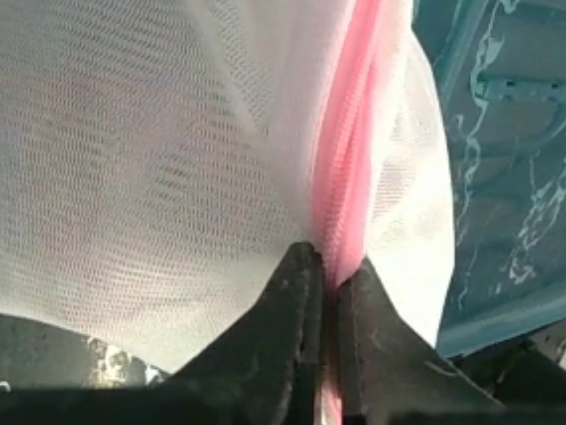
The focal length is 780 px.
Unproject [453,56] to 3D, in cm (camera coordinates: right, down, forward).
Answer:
(6.5, -6.0, 28.9)

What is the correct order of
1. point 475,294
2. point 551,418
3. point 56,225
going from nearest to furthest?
point 551,418 → point 56,225 → point 475,294

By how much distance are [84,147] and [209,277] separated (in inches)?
1.50

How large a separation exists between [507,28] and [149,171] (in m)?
0.333

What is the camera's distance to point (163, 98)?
155 millimetres

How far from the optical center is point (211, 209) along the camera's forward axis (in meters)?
0.152

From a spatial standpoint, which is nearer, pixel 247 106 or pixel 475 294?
pixel 247 106

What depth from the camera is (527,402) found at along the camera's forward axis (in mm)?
608

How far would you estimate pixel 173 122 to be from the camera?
0.154 metres

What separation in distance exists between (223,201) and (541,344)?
1.890 feet

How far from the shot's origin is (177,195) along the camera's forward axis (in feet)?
0.507

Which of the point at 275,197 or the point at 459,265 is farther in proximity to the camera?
the point at 459,265

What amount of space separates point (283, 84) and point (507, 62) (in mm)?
341

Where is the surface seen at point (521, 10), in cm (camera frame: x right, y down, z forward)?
(13.9, -11.7, 43.4)

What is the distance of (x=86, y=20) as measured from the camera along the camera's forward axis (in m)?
0.163

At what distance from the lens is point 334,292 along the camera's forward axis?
0.115 metres

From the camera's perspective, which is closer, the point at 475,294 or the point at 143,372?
the point at 143,372

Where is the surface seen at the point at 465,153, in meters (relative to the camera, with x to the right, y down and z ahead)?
(0.113, -0.036, 0.469)

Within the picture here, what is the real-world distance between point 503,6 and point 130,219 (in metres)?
0.328

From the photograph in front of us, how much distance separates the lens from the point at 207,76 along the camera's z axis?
15.1 cm

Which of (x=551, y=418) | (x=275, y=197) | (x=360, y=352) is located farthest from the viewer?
(x=275, y=197)

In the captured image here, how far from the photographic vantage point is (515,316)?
0.446 metres

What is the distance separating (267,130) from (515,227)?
446 mm
